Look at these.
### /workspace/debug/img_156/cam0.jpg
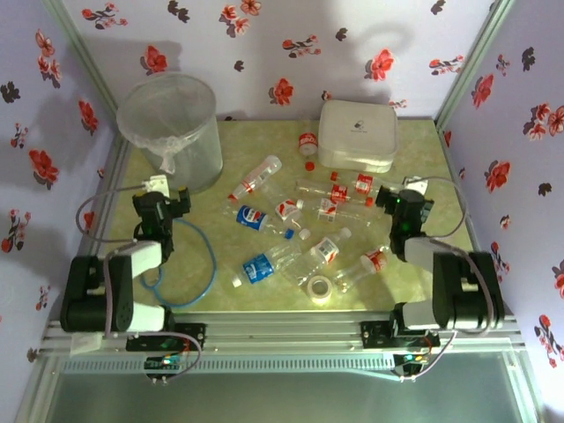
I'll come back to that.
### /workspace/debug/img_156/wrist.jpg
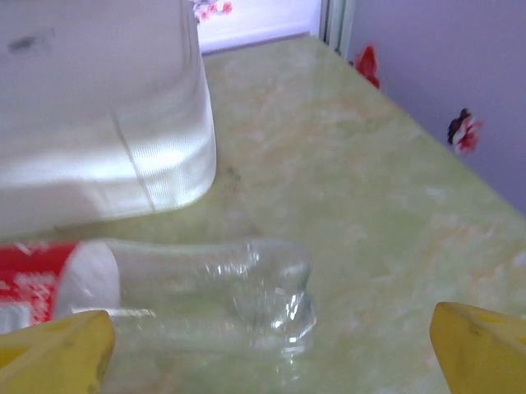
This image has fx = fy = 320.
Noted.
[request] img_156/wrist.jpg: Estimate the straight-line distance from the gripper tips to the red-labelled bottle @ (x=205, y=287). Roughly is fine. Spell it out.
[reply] Twelve centimetres.
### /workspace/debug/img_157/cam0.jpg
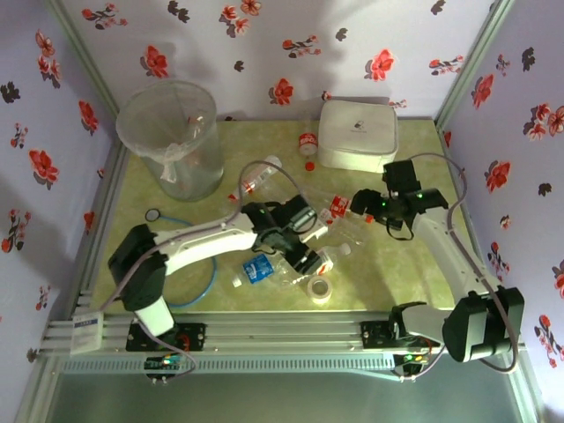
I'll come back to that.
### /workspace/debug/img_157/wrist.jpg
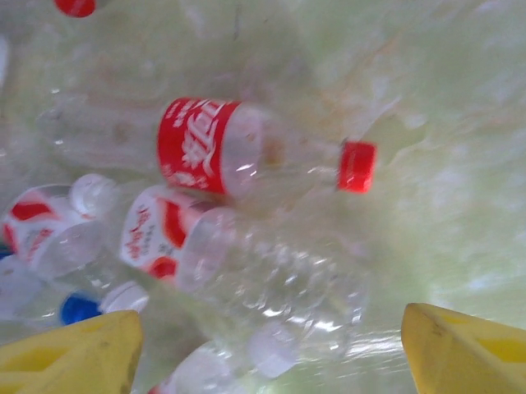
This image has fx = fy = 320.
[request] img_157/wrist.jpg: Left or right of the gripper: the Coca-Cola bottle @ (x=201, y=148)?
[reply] Left.
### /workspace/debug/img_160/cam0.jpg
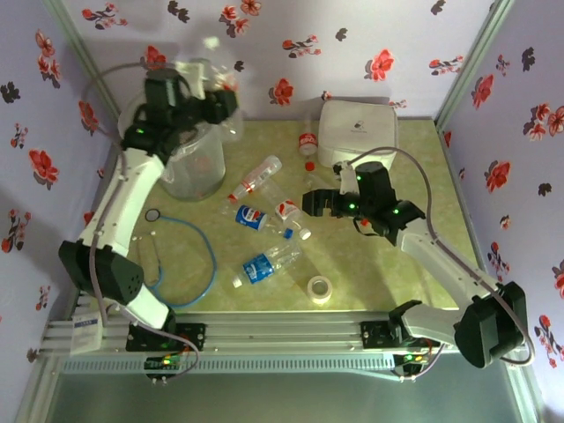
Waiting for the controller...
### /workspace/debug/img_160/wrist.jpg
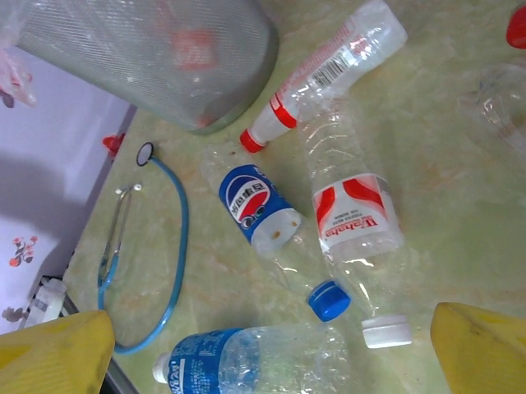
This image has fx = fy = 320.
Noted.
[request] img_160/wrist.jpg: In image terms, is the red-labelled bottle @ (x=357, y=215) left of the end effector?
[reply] No.
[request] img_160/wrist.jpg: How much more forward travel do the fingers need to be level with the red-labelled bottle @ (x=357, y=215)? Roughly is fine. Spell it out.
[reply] Fourteen centimetres.
